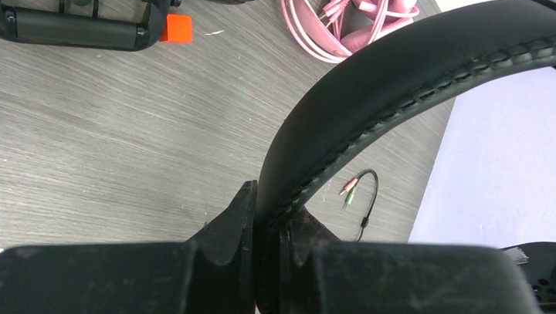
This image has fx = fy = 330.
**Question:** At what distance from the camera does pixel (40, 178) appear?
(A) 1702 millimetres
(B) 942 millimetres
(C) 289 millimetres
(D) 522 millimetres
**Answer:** (C) 289 millimetres

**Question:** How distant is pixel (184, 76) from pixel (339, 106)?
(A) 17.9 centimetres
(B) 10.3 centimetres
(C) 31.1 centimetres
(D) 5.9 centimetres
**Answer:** (C) 31.1 centimetres

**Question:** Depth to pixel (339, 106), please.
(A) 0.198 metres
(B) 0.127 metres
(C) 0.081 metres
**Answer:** (C) 0.081 metres

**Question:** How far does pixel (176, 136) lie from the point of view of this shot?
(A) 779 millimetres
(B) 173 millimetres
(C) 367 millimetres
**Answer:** (C) 367 millimetres

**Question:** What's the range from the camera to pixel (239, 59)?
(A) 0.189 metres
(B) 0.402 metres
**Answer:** (B) 0.402 metres

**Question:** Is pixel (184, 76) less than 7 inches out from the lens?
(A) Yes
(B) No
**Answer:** (B) No

